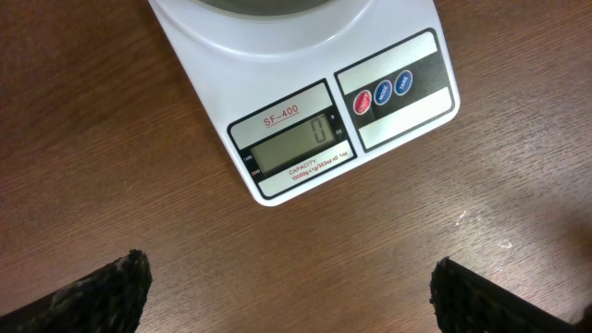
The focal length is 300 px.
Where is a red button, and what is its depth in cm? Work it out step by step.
Position in the image: (363, 101)
Edge pixels: (362, 91), (362, 114)
Size in pixels = 114 − 91 = 23 px
Real size ≈ 1.4 cm
Depth = focal length × real size ÷ size in pixels = 300 × 1.4 ÷ 23 = 18.3 cm
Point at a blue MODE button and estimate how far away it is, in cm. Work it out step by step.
Position in the image: (403, 81)
Edge pixels: (403, 71), (403, 94)
Size in pixels = 94 − 71 = 23 px
Real size ≈ 1.4 cm
Depth = focal length × real size ÷ size in pixels = 300 × 1.4 ÷ 23 = 18.3 cm
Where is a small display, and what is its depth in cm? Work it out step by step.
Position in the image: (309, 137)
Edge pixels: (256, 161), (330, 127)
Size in pixels = √((330 − 256)² + (161 − 127)²) = 81 px
Real size ≈ 5.1 cm
Depth = focal length × real size ÷ size in pixels = 300 × 5.1 ÷ 81 = 18.9 cm
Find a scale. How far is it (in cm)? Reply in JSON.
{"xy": [321, 75], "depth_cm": 18.2}
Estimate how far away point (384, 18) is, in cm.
17.8
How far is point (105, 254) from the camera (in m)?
0.212
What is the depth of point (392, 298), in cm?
23.6
